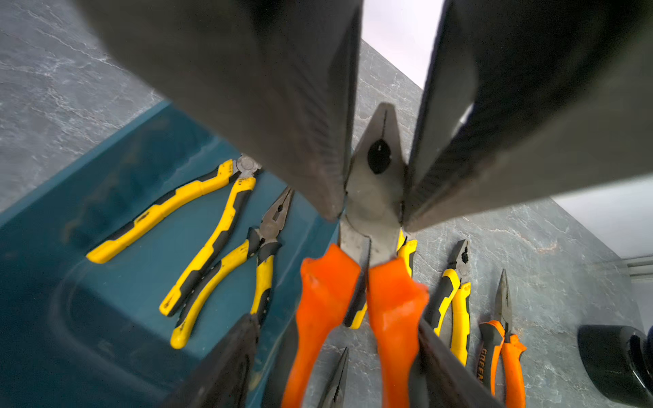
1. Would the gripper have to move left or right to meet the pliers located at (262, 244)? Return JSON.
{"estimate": "left"}
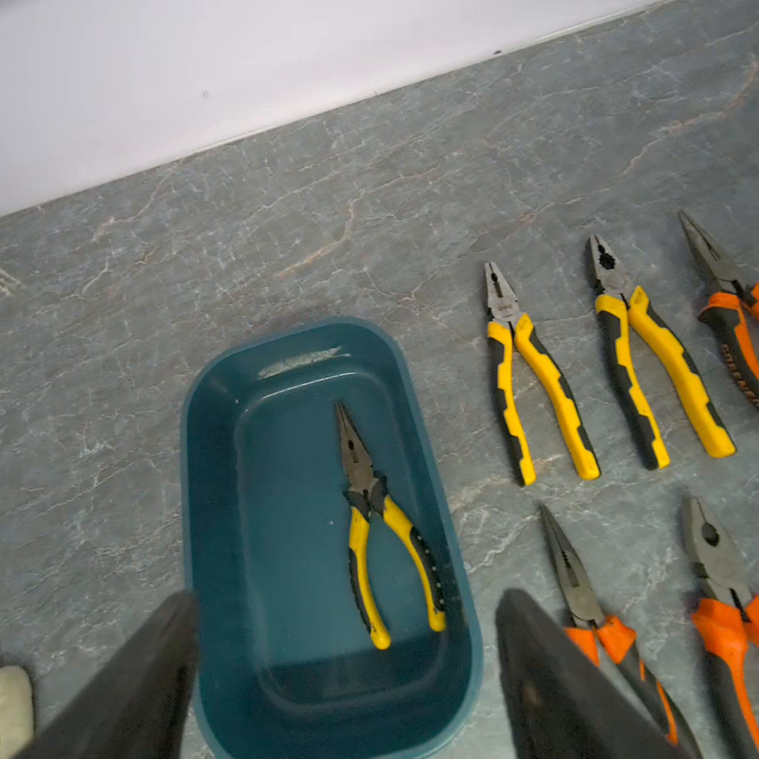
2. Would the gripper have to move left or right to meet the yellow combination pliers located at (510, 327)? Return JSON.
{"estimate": "right"}
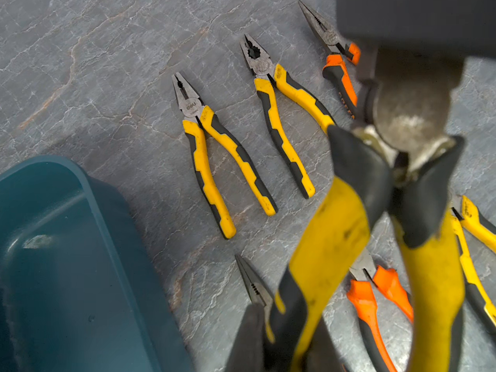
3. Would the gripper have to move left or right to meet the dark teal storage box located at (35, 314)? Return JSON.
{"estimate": "left"}
